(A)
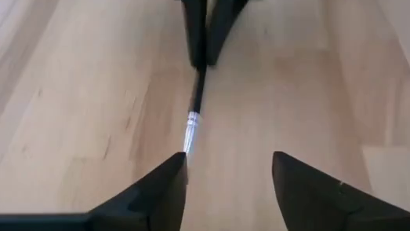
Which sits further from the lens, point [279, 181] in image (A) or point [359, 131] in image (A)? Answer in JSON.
{"result": "point [359, 131] in image (A)"}
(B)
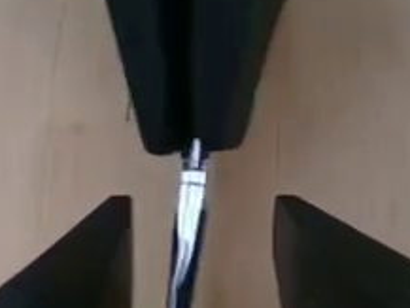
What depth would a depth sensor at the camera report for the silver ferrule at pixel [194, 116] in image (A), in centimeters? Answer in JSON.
{"result_cm": 17.2}
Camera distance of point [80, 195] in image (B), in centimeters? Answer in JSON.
{"result_cm": 15.2}
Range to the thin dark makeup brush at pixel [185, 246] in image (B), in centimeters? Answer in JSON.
{"result_cm": 10.2}
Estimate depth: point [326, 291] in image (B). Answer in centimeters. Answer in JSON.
{"result_cm": 8.5}
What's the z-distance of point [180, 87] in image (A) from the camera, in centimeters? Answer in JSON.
{"result_cm": 18.9}
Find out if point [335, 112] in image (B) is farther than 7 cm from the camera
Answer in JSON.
{"result": true}
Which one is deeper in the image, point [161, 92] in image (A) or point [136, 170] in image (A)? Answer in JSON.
{"result": "point [161, 92] in image (A)"}
